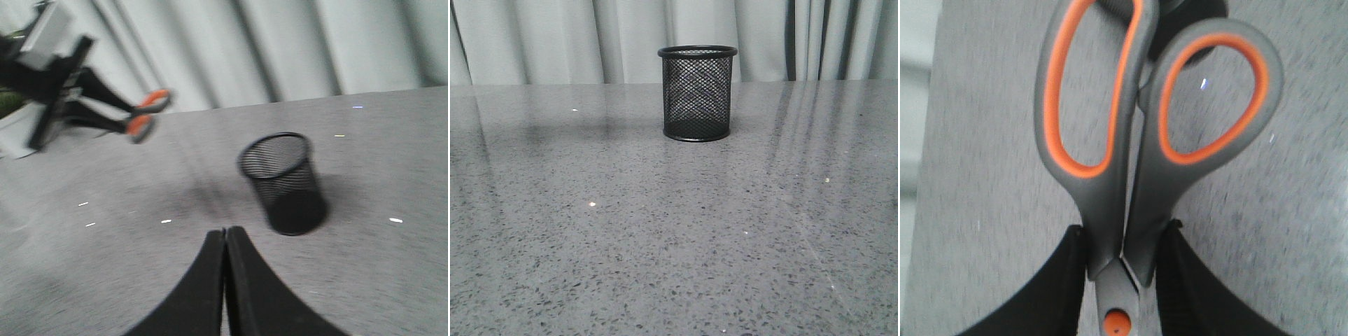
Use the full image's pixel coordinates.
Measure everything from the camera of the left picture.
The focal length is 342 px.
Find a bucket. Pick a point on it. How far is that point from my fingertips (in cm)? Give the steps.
Where the fingertips would meet: pixel (228, 253), depth ≈ 11.7 cm
Bucket: pixel (281, 183), depth ≈ 36.6 cm
Ahead = object depth − fingertip depth = 36.6 − 11.7 = 24.9 cm
Right of the fingertips ≈ 5.8 cm
Down from the fingertips ≈ -0.7 cm
Total distance = √(ahead² + right² + down²) = √(24.9² + 5.8² + (-0.7)²) = 25.6 cm
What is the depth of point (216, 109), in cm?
80.5
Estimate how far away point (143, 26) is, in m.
0.748
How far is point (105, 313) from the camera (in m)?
0.418
